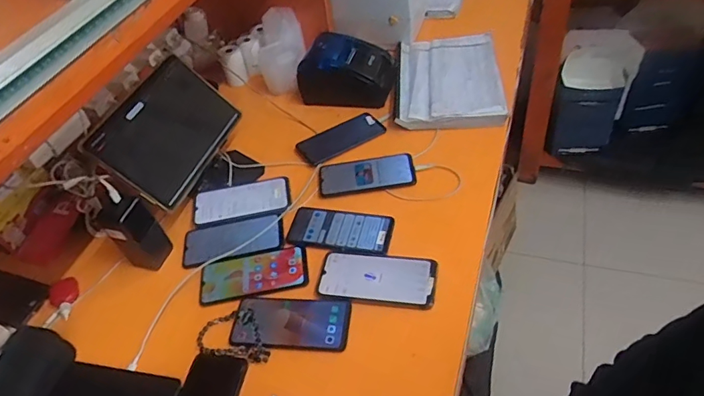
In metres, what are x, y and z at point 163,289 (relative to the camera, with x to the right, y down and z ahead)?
(-0.296, 0.144, 0.763)

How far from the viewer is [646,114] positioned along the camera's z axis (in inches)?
65.37

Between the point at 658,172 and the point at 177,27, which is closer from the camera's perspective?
the point at 177,27

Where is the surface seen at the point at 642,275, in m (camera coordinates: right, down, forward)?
(0.913, 0.243, 1.526)

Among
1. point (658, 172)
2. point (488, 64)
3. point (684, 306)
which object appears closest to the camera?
point (488, 64)

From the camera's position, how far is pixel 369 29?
1.10 meters

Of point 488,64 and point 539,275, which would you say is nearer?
point 488,64

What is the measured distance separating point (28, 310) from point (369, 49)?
0.76 meters

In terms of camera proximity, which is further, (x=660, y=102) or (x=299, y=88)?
(x=660, y=102)

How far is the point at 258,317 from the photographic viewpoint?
27.05 inches

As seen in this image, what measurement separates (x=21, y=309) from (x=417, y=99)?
2.510 feet

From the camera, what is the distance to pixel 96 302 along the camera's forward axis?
73.6 centimetres

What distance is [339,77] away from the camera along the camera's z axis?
970mm

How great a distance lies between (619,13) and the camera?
1.45 m

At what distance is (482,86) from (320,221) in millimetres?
431

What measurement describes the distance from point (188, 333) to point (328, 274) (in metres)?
0.21

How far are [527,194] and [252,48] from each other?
1.23 metres

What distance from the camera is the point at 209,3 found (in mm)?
1123

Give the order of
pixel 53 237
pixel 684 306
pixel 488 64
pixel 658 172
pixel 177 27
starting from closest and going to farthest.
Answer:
pixel 53 237 → pixel 488 64 → pixel 177 27 → pixel 684 306 → pixel 658 172

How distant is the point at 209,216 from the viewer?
32.27 inches

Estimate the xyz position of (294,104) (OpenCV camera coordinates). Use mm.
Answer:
(-124, -201, 1043)

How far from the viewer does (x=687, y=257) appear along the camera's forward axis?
1524 millimetres

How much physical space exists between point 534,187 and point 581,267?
372 mm
